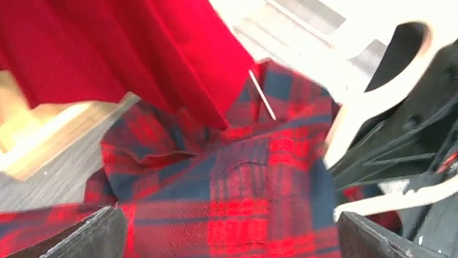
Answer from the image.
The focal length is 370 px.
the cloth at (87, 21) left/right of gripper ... left
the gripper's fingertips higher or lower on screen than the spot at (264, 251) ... higher
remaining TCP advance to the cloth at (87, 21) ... 25 cm
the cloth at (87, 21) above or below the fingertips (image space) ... above
